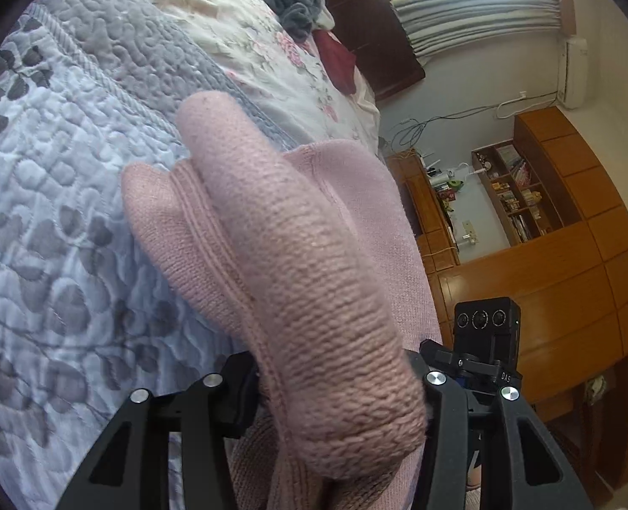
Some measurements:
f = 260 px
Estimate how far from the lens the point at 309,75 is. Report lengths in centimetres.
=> 65.2 centimetres
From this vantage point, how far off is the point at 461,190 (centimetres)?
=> 237.4 centimetres
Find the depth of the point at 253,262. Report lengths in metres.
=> 0.077 metres
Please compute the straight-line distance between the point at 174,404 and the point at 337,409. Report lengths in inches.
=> 2.2 inches
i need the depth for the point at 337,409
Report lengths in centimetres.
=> 5.9 centimetres
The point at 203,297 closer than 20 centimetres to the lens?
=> yes
